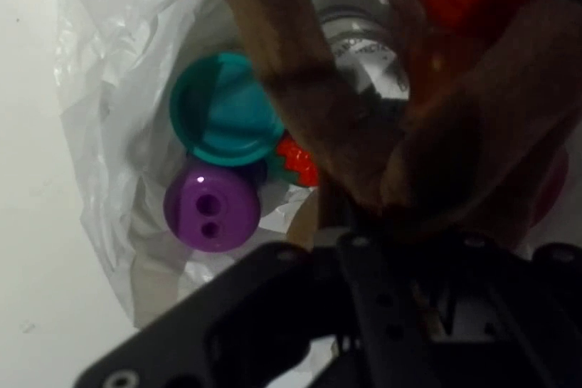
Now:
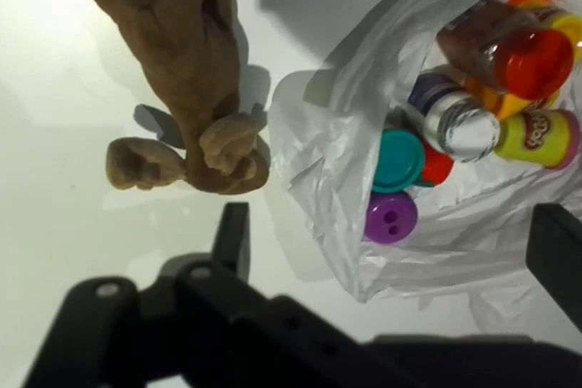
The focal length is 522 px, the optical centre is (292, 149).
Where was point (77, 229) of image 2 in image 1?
out of view
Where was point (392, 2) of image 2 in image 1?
out of view
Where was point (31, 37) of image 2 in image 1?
out of view
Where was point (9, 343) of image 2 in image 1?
out of view
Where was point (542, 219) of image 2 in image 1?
on the gripper
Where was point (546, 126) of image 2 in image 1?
hidden
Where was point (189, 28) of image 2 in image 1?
out of view
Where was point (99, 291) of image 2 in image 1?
on the gripper
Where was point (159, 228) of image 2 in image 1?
out of view
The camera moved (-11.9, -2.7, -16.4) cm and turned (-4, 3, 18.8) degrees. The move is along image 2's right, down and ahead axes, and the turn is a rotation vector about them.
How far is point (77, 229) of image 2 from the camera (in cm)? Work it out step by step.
Same point in image 1: out of view, so can't triangulate
Depth ≈ 42.9 cm
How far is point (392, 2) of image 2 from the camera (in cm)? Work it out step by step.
Same point in image 1: out of view, so can't triangulate
Depth ≈ 39.0 cm
